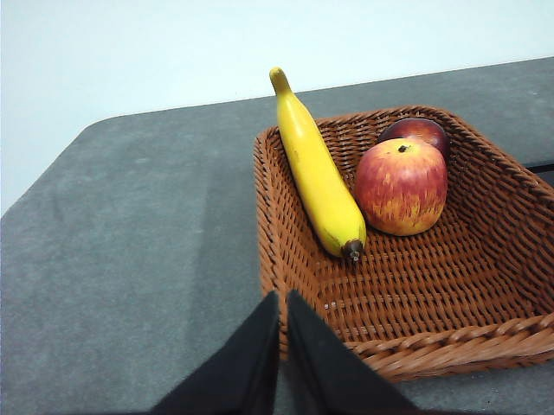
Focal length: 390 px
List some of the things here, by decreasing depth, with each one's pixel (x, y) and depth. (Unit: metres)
1. red apple: [428, 130], 0.332 m
2. red apple: [401, 185], 0.281 m
3. yellow banana: [338, 221], 0.276 m
4. brown wicker basket: [473, 290], 0.262 m

